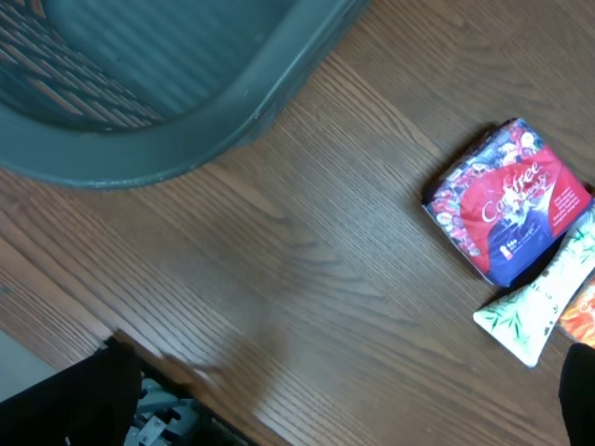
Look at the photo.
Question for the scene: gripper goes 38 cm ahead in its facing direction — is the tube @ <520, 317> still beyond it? nope
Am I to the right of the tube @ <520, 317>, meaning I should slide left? nope
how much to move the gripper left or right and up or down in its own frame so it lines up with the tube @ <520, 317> right: 17.7 cm, then down: 19.1 cm
